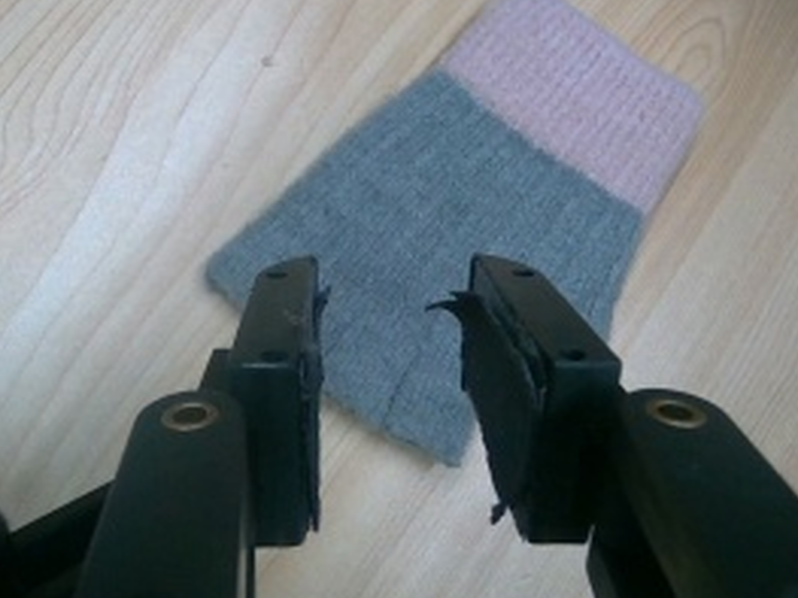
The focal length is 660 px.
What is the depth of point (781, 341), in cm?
21.8
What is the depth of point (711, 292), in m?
0.219
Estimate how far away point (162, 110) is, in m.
0.209
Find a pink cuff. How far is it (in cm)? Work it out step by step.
Position in the image: (587, 101)
Opposite edges: (477, 21), (678, 162)
Apparent size = √((678 − 477)² + (162 − 21)²) = 246 px
Physical size ≈ 8.7 cm
Depth = focal length × physical size / apparent size = 660 × 8.7 / 246 = 23.3 cm
